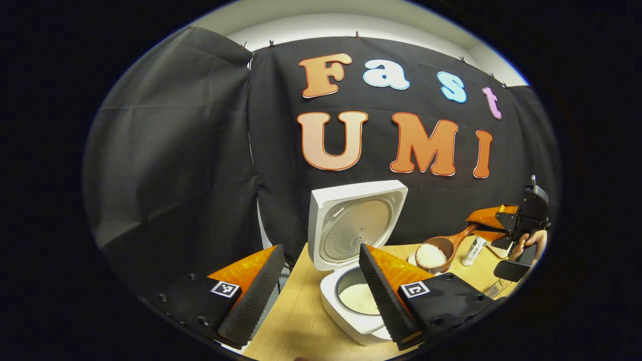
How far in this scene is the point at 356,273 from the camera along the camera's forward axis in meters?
0.365

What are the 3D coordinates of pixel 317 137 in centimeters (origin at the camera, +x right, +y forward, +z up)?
(-1.7, 74.1, 24.6)

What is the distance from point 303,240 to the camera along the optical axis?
0.954m

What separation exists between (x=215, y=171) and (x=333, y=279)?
24.90 inches

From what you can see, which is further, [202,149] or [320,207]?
[202,149]

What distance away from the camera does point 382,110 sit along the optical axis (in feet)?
2.084

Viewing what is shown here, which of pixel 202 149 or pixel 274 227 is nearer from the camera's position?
pixel 202 149

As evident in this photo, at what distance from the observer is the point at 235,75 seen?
59.7 centimetres

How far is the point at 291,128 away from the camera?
78.3 centimetres

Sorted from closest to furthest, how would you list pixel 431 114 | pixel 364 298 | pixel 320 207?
pixel 320 207, pixel 364 298, pixel 431 114

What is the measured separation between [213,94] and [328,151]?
64.4 cm

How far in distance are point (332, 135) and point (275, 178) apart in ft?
1.318

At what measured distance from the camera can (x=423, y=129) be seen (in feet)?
1.983

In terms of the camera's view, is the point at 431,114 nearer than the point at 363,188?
No

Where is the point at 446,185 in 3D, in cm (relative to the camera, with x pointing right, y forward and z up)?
(63.6, 63.5, -2.0)

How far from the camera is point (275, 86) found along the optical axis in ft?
2.386

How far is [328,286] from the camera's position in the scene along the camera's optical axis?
31.0cm

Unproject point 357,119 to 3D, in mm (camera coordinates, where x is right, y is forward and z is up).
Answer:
(166, 672, 327)

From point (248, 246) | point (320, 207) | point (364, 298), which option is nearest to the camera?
point (320, 207)

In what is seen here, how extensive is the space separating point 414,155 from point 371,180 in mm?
251

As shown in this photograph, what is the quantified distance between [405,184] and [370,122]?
1.201ft

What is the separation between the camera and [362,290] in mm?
375

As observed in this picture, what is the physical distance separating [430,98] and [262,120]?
0.898m
